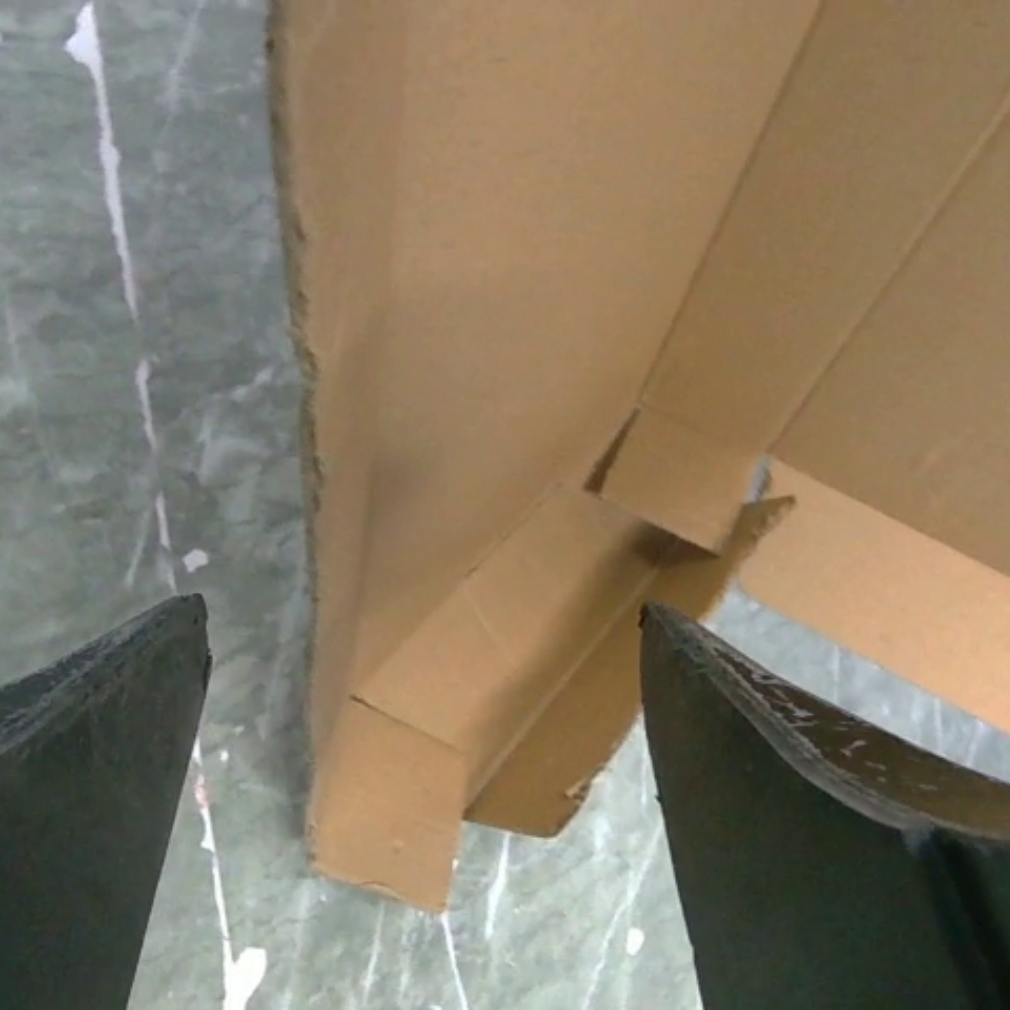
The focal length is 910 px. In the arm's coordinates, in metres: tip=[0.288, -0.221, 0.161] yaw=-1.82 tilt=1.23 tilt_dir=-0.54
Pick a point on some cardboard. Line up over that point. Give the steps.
Cardboard: pixel (916, 247)
Spot straight below the gripper: (109, 660)
Error right in the picture: about 0.188 m
Error up in the picture: about 0.134 m
Picture right, in the arm's axes = (cos(yaw), sin(yaw)) = (cos(-1.82), sin(-1.82)) = (-0.247, -0.969)
Picture up, in the arm's axes = (-sin(yaw), cos(yaw)) = (0.969, -0.247)
Move = error right * picture right + error up * picture up = 0.188 * (-0.247, -0.969) + 0.134 * (0.969, -0.247) = (0.083, -0.215) m
Goal = tip + move = (0.288, -0.221) + (0.083, -0.215) = (0.371, -0.436) m
Length of the move = sqrt(0.083^2 + (-0.215)^2) = 0.230 m
Lined up to begin with (within 0.02 m)? 0.230 >= 0.02, so no
